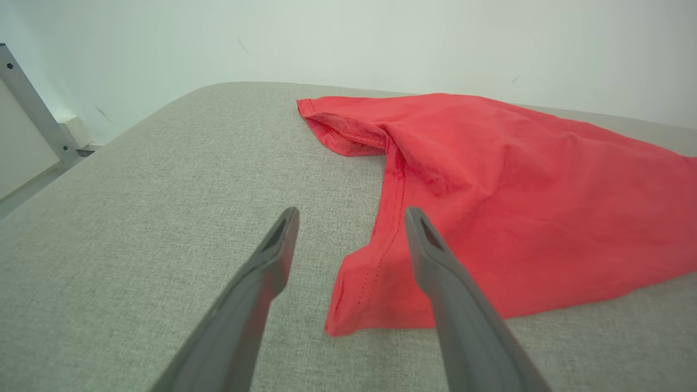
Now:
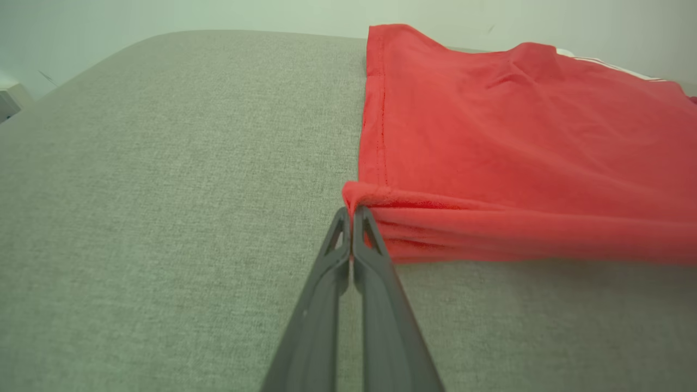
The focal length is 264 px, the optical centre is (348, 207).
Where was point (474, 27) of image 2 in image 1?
[498, 79]
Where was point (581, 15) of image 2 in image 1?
[604, 68]
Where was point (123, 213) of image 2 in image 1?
[195, 266]
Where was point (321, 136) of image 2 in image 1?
[369, 197]
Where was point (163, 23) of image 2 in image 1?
[212, 71]
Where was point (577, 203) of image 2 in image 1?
[615, 274]
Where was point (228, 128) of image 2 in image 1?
[284, 187]
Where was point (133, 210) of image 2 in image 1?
[203, 264]
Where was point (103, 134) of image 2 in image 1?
[173, 187]
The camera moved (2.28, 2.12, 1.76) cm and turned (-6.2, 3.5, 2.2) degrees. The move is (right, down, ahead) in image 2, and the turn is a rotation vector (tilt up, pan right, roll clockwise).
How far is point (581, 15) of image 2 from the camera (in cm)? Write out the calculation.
In image 1: (604, 68)
Lens distortion: too large to triangulate
Depth by eye ≈ 49.0 cm
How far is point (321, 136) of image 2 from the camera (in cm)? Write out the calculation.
In image 1: (369, 197)
Lens distortion: small
Without the rotation = (369, 197) rotated by (6.2, -3.5, -2.2) degrees = (352, 168)
Shift in y = 168 - 136 = 32 px
Pixels from centre = 168 - 207 = -39 px
Depth = (focal length * move down - pixels from centre * move ahead) / shift = (264 * 2.12 - (-39) * 1.76) / 32 = (559.68 - (-68.64)) / 32 = 628.32 / 32 = 19.6 cm
